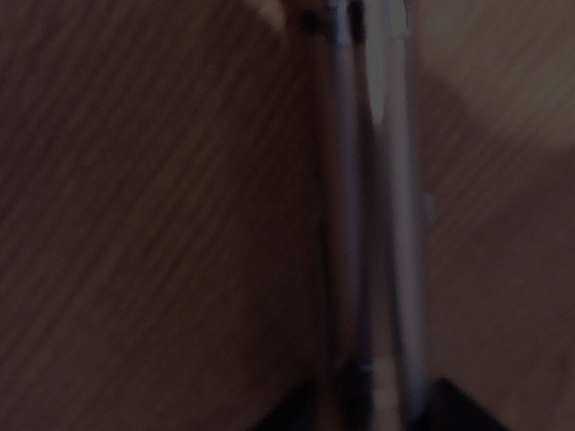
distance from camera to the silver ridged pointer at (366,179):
4.4 inches.
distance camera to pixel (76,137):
4.6 inches.
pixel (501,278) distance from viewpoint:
5.5 inches.
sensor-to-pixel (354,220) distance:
4.4 inches.
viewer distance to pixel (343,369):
4.8 inches.
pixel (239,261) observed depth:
5.1 inches.
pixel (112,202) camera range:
4.8 inches.
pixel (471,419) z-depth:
4.3 inches.
